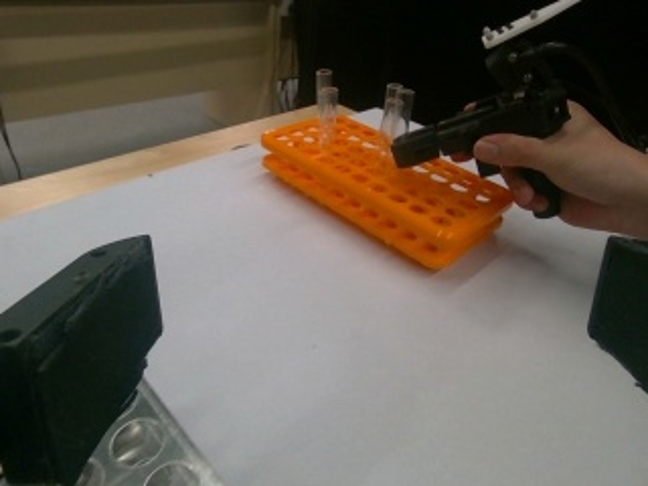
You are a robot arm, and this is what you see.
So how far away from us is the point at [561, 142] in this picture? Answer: 32.9 centimeters
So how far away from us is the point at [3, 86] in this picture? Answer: 127.4 centimeters
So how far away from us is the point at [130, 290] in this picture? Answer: 7.9 centimeters
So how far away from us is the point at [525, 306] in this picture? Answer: 35.7 centimeters
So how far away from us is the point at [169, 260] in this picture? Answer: 36.3 centimeters
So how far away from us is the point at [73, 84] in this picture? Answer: 140.5 centimeters
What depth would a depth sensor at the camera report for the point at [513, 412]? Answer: 27.5 centimeters
